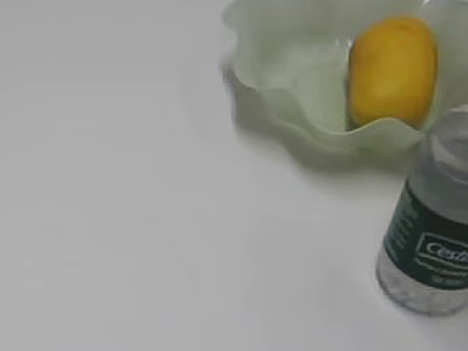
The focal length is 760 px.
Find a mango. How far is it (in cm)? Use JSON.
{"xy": [393, 56], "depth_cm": 54.2}
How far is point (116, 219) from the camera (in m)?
0.485
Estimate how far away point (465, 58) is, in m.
0.580
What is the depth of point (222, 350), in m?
0.421
